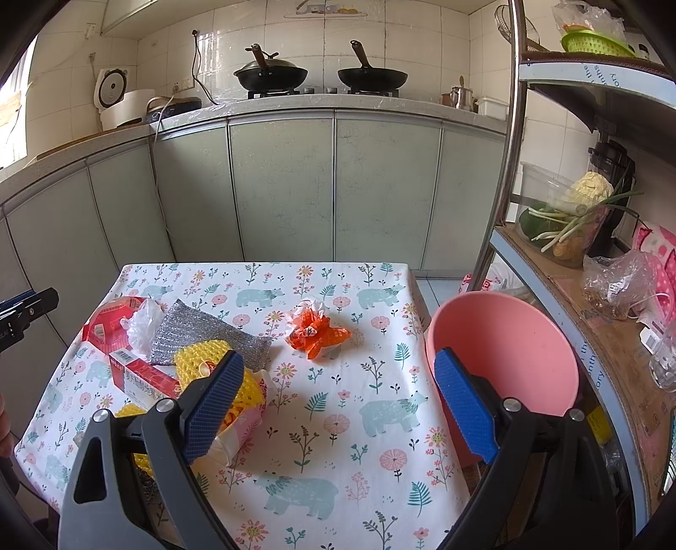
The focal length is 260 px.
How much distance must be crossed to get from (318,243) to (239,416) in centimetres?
94.9

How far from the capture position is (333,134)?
82.4cm

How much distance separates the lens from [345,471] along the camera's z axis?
0.567 feet

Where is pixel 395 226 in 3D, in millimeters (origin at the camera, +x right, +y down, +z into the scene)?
(229, -218, 1037)

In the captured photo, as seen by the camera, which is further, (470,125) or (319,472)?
(470,125)

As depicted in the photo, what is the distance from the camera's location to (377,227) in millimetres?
1042

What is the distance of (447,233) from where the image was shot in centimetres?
105.1

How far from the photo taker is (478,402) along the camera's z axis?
0.069 m

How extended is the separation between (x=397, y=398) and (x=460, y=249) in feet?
3.371

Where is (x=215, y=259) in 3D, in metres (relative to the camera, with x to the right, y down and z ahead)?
(-0.577, -0.095, 1.118)

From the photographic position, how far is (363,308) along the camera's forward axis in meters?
0.338

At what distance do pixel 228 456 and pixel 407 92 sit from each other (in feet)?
5.290

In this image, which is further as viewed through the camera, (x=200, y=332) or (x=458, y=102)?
(x=458, y=102)

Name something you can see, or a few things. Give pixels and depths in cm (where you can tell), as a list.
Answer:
- pink basin [503,334]: 35.0 cm
- scouring cloth [203,334]: 23.7 cm
- shelf rack [562,271]: 35.5 cm
- clear bag [142,324]
- red wrapper [110,322]
- carton [142,379]: 17.9 cm

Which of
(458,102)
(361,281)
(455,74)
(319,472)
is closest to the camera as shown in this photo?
(319,472)

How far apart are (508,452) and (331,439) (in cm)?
18.7

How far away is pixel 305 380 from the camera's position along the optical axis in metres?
0.251

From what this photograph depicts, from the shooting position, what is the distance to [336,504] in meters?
0.147
